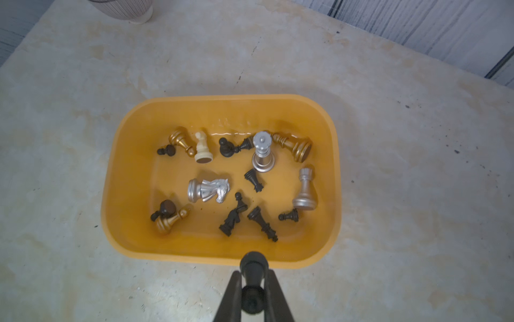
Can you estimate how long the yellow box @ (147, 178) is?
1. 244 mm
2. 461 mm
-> 1
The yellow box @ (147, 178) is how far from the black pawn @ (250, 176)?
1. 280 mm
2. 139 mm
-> 2
